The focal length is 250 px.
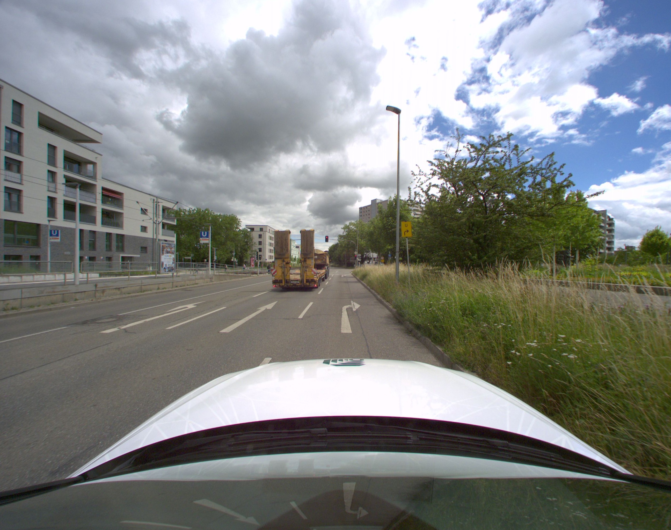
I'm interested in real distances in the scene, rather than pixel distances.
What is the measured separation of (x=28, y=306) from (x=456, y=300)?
13061 mm

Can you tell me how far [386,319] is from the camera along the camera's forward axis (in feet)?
22.9

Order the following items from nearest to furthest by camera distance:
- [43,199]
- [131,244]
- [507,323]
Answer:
[507,323], [43,199], [131,244]

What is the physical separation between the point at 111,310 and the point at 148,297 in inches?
151

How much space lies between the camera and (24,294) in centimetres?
825

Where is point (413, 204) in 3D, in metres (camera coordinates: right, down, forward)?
(3.52, -2.77, 12.03)

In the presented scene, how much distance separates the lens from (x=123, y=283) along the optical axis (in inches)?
472

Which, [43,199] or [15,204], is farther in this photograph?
[43,199]

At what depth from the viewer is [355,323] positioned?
6563 mm

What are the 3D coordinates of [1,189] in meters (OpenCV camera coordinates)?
(-32.19, -6.94, 23.87)

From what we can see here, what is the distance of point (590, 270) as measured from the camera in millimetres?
15654

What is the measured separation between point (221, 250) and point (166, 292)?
206 ft

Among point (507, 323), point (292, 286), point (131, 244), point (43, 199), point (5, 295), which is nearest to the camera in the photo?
point (507, 323)

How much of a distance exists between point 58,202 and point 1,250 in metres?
7.43

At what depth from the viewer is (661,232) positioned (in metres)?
30.5

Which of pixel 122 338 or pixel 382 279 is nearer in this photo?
pixel 122 338

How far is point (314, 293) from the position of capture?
44.4ft

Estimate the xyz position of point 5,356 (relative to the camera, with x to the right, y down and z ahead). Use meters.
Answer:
(-5.96, 1.63, 4.47)

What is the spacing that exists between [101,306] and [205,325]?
663cm

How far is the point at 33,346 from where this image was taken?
4934 mm

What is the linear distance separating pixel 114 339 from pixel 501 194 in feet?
39.7

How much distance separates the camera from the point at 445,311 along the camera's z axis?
452cm

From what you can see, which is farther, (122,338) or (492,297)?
(122,338)
